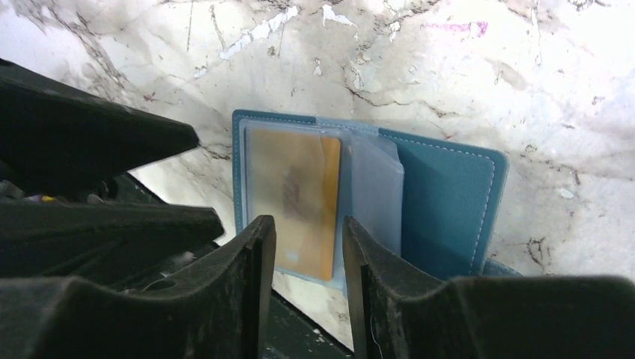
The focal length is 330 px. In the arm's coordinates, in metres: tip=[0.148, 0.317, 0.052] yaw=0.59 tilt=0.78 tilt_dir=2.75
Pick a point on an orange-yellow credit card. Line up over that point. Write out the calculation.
Orange-yellow credit card: at (294, 188)
Going straight down, the gripper lands at: (335, 204)
Error right in the picture ≈ -0.024 m
Error up in the picture ≈ 0.007 m
Picture right, in the arm's axes = (cos(yaw), sin(yaw)) = (cos(0.59), sin(0.59)) = (0.831, 0.556)
Picture up, in the arm's axes = (-sin(yaw), cos(yaw)) = (-0.556, 0.831)
Move = error right * picture right + error up * picture up = -0.024 * (0.831, 0.556) + 0.007 * (-0.556, 0.831) = (-0.024, -0.008) m
Target = tip + move = (0.148, 0.317) + (-0.024, -0.008) = (0.124, 0.309) m
Distance to move = sqrt((-0.024)^2 + (-0.008)^2) = 0.025 m
Lined up before the move (within 0.02 m)? 0.025 >= 0.02, so no
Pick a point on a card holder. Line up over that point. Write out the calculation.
Card holder: at (445, 203)
Going straight down, the gripper lands at: (335, 204)
Error right in the picture ≈ 0.057 m
Error up in the picture ≈ 0.016 m
Picture right, in the arm's axes = (cos(yaw), sin(yaw)) = (cos(0.59), sin(0.59)) = (0.831, 0.556)
Picture up, in the arm's axes = (-sin(yaw), cos(yaw)) = (-0.556, 0.831)
Move = error right * picture right + error up * picture up = 0.057 * (0.831, 0.556) + 0.016 * (-0.556, 0.831) = (0.038, 0.045) m
Target = tip + move = (0.148, 0.317) + (0.038, 0.045) = (0.186, 0.362) m
Distance to move = sqrt(0.038^2 + 0.045^2) = 0.059 m
Lined up before the move (within 0.02 m)? 0.059 >= 0.02, so no
